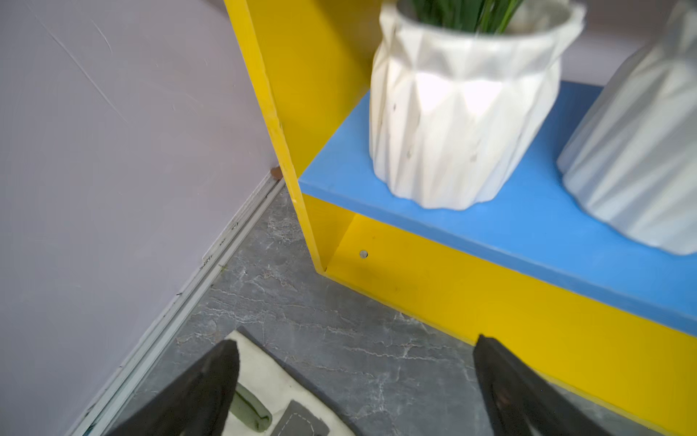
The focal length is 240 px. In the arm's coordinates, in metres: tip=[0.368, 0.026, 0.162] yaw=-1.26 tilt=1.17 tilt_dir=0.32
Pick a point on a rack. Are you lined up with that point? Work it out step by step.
Rack: at (490, 294)
Spot straight below the gripper: (354, 398)
Error right in the image ≈ 0.137 m
Error up in the image ≈ 0.078 m
Image right, in the arm's axes = (cos(yaw), sin(yaw)) = (cos(-1.26), sin(-1.26)) = (0.306, -0.952)
Image up, in the arm's axes = (-sin(yaw), cos(yaw)) = (0.952, 0.306)
Move = error right * image right + error up * image up = 0.137 * (0.306, -0.952) + 0.078 * (0.952, 0.306) = (0.116, -0.107) m
Target = tip + move = (0.368, 0.026) + (0.116, -0.107) = (0.484, -0.081) m
Length of the move = sqrt(0.116^2 + (-0.107)^2) = 0.158 m
Lined up (within 0.02 m)? 0.158 >= 0.02, so no
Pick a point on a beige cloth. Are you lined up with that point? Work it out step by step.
Beige cloth: at (278, 380)
Spot straight below the gripper: (354, 398)
Error right in the image ≈ -0.066 m
Error up in the image ≈ 0.011 m
Image right, in the arm's axes = (cos(yaw), sin(yaw)) = (cos(-1.26), sin(-1.26)) = (0.306, -0.952)
Image up, in the arm's axes = (-sin(yaw), cos(yaw)) = (0.952, 0.306)
Move = error right * image right + error up * image up = -0.066 * (0.306, -0.952) + 0.011 * (0.952, 0.306) = (-0.010, 0.066) m
Target = tip + move = (0.368, 0.026) + (-0.010, 0.066) = (0.358, 0.092) m
Length of the move = sqrt((-0.010)^2 + 0.066^2) = 0.067 m
Lined up (within 0.02 m)? 0.067 >= 0.02, so no
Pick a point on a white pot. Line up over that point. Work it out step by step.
White pot: at (464, 113)
Spot straight below the gripper: (354, 398)
Error right in the image ≈ 0.049 m
Error up in the image ≈ 0.074 m
Image right, in the arm's axes = (cos(yaw), sin(yaw)) = (cos(-1.26), sin(-1.26)) = (0.306, -0.952)
Image up, in the arm's axes = (-sin(yaw), cos(yaw)) = (0.952, 0.306)
Move = error right * image right + error up * image up = 0.049 * (0.306, -0.952) + 0.074 * (0.952, 0.306) = (0.085, -0.024) m
Target = tip + move = (0.368, 0.026) + (0.085, -0.024) = (0.453, 0.002) m
Length of the move = sqrt(0.085^2 + (-0.024)^2) = 0.088 m
Lined up before moving (within 0.02 m)? 0.088 >= 0.02, so no
